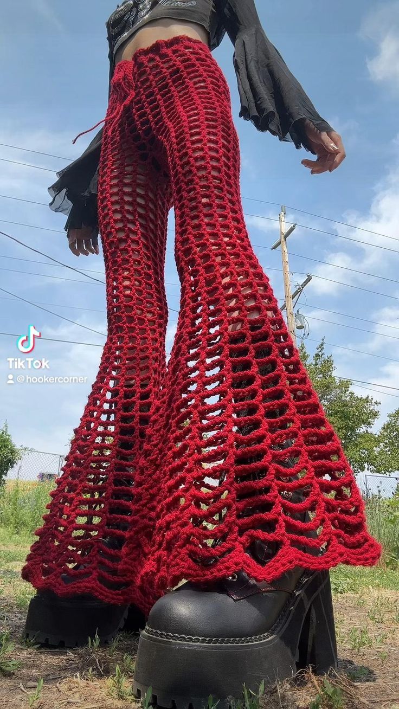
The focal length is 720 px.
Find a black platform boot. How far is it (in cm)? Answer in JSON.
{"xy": [234, 638], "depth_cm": 96.1}
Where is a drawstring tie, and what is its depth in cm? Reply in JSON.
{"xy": [106, 118], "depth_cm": 153.6}
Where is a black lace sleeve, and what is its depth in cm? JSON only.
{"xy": [79, 189], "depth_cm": 170.2}
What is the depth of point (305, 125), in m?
1.352
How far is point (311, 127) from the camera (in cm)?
134.8
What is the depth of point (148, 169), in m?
1.481
